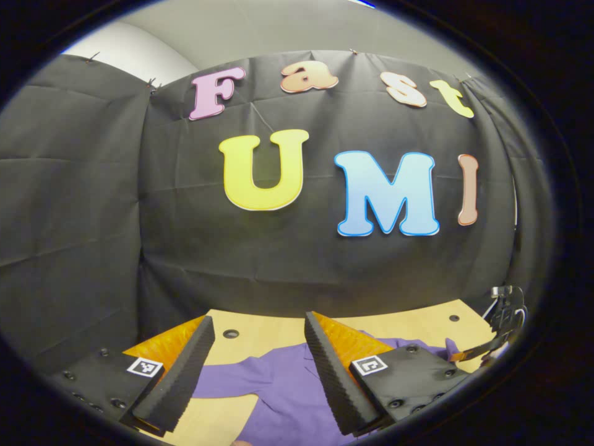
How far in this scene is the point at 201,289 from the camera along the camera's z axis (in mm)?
734

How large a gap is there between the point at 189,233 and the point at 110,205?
17.82 inches

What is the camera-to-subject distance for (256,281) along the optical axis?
0.699m

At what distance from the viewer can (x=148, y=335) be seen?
684mm

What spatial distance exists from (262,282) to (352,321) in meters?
0.389

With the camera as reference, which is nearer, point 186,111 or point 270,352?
point 270,352

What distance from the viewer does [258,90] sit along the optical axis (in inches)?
28.34

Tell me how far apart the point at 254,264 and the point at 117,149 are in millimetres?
973

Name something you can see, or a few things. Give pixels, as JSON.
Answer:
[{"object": "flat black mounting plate", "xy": [406, 378]}]

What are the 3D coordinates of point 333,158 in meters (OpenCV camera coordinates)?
(0.138, -0.256, 0.665)

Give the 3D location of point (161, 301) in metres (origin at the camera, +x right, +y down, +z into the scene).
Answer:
(-0.683, 0.469, 0.769)

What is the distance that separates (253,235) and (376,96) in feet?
2.695

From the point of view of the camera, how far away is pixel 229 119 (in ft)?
2.433

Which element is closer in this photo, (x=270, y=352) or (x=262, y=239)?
(x=270, y=352)

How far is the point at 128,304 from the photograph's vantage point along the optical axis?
24.42 inches

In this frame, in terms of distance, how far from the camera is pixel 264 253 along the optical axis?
2.294 feet

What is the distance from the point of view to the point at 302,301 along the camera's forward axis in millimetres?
677
